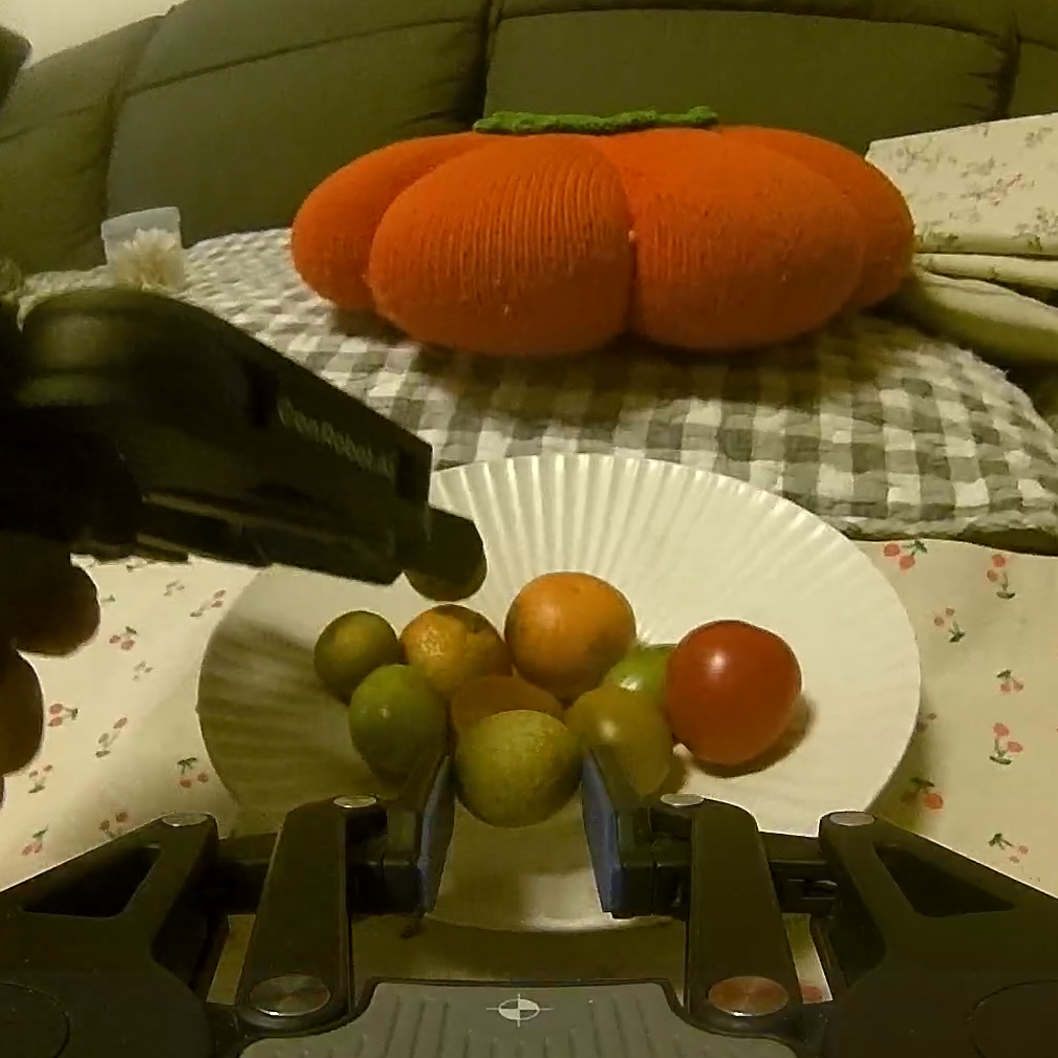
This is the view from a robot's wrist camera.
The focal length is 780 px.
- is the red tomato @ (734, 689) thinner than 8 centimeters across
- Yes
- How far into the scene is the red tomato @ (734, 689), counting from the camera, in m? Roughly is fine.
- Roughly 0.19 meters.
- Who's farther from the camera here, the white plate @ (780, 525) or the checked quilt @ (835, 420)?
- It's the checked quilt.
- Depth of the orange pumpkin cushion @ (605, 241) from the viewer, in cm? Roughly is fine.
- It's about 32 centimeters away.
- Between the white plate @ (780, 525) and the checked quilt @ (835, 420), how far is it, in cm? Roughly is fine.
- Best guess: 10 centimeters.
